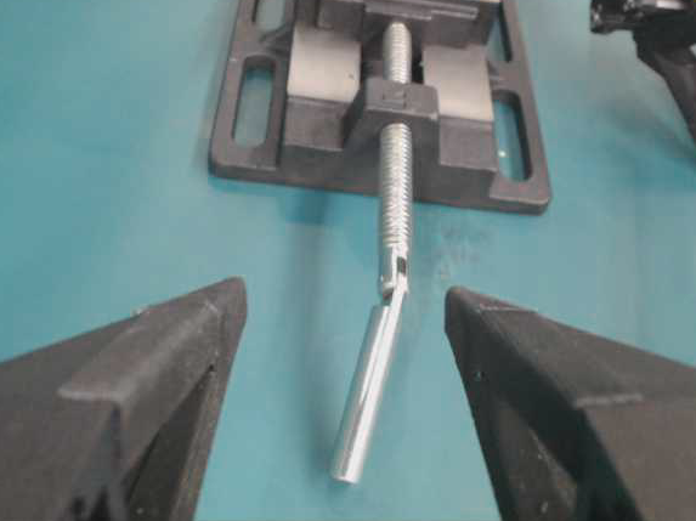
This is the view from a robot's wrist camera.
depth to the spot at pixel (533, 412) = 10 cm
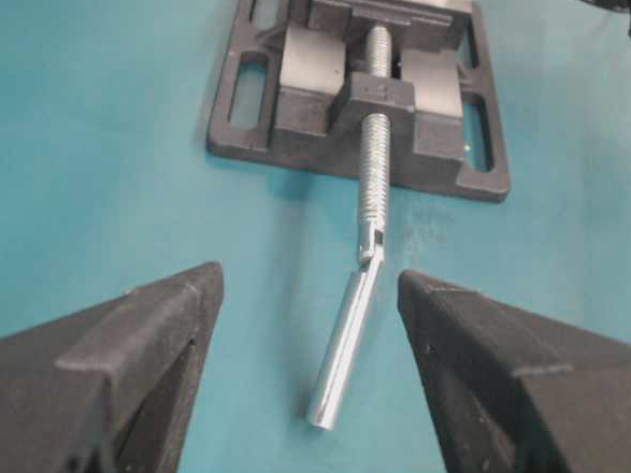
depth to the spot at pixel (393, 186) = 35 cm
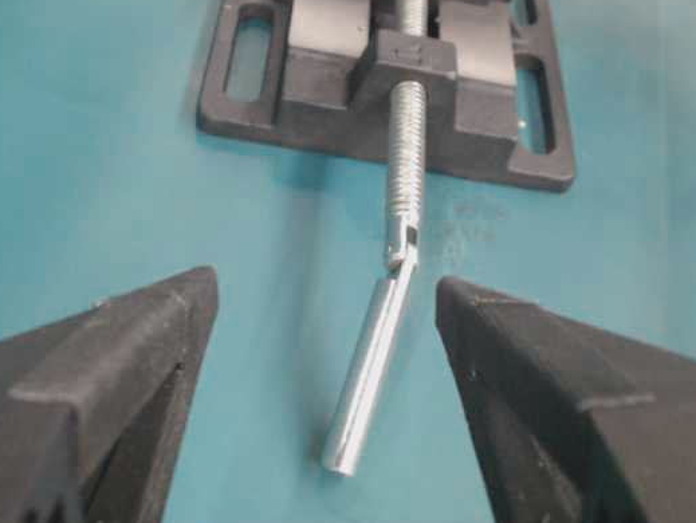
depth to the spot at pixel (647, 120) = 41 cm
